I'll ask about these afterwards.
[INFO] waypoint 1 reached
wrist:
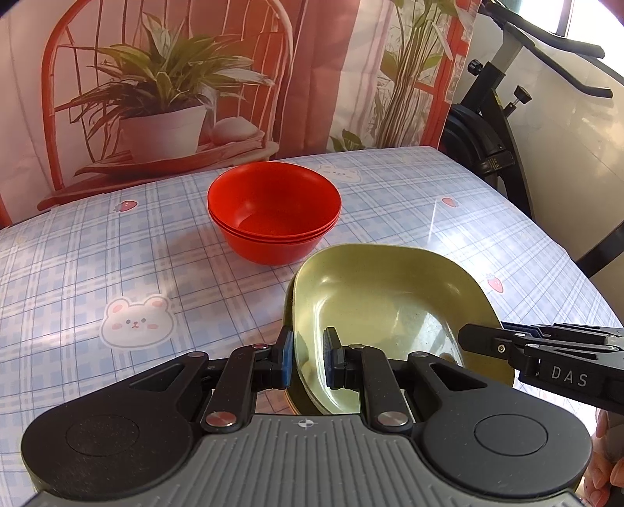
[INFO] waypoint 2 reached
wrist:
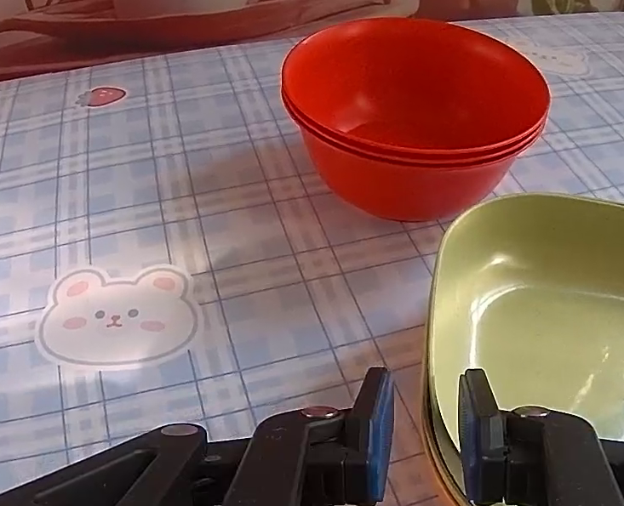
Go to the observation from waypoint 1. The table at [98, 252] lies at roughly 24.7 cm from the camera.
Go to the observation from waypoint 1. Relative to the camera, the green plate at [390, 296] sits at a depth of 21.3 cm.
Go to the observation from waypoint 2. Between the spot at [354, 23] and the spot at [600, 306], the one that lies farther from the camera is the spot at [354, 23].
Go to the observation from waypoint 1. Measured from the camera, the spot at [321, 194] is 27.9 cm away.
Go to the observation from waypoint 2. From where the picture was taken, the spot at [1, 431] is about 20.9 cm away.
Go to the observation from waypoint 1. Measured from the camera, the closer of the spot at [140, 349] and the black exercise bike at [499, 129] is the spot at [140, 349].
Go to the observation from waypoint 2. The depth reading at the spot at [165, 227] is 28.3 cm.
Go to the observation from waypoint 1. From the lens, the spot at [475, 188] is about 46.9 cm away.
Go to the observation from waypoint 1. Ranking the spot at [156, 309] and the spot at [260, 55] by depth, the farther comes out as the spot at [260, 55].
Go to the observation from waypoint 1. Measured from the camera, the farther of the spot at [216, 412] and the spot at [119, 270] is the spot at [119, 270].
